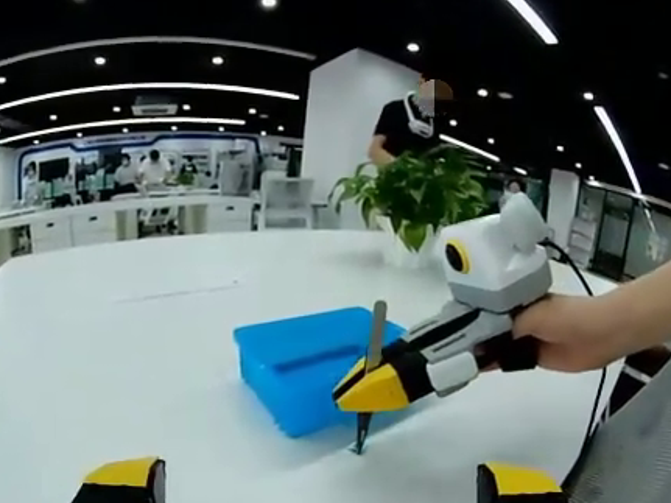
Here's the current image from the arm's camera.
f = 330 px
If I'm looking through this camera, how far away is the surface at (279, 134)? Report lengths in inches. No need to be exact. 211 inches
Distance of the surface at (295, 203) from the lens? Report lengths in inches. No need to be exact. 124 inches
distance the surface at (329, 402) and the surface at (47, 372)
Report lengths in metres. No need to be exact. 0.33 metres
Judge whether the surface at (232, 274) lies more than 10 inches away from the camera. Yes
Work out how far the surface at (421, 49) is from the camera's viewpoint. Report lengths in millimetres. 3121 millimetres
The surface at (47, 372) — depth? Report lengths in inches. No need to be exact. 10 inches
